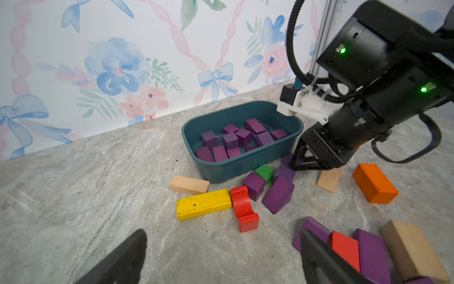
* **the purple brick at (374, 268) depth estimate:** 19 cm
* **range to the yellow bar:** 26 cm
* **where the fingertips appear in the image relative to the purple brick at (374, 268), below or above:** above
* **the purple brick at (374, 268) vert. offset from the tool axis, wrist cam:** down by 12 cm
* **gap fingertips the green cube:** 23 cm
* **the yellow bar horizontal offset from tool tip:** left by 3 cm
